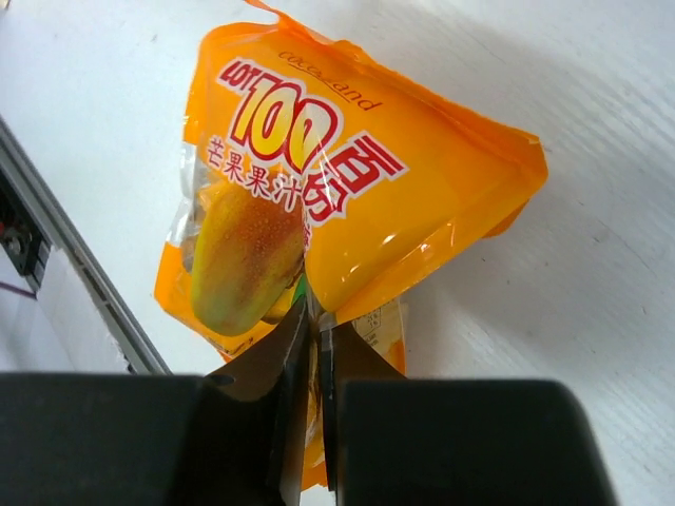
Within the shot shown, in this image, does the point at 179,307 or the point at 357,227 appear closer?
the point at 357,227

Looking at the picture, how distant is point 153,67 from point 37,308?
344 millimetres

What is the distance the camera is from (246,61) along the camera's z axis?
135 millimetres

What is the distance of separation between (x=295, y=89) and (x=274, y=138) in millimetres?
16

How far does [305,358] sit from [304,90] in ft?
0.262

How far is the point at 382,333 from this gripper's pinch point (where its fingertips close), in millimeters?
27

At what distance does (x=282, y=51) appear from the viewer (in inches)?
5.22

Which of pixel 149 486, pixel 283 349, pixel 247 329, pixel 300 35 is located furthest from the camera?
pixel 247 329

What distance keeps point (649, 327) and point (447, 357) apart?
83 millimetres

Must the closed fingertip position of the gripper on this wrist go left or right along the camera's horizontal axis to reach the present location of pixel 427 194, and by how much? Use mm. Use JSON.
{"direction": "right", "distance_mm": 29}

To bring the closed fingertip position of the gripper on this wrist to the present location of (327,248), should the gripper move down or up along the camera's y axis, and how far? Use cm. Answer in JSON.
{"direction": "up", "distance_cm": 1.9}

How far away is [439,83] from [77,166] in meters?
0.338

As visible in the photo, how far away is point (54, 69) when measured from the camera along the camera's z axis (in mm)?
368

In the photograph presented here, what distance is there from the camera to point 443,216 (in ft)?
0.337

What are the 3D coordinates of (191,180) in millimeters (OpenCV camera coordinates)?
(-58, -31, 165)

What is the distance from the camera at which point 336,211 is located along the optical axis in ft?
0.355

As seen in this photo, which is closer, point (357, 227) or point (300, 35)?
point (357, 227)

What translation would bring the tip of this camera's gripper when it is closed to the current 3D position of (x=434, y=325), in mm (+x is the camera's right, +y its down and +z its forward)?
(54, 16, 55)

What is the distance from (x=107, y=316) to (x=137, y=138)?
0.178m

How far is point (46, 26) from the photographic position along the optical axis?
36.4cm

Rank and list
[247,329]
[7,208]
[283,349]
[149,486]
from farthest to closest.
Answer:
1. [7,208]
2. [247,329]
3. [283,349]
4. [149,486]

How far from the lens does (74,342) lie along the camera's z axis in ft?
1.412

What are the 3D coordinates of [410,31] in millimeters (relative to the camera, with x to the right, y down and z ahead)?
(33, -105, 188)

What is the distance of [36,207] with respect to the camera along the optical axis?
43.6 centimetres

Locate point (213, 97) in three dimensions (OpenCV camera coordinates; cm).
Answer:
(-4.2, -5.5, 14.0)

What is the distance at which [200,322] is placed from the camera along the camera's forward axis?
0.164 meters
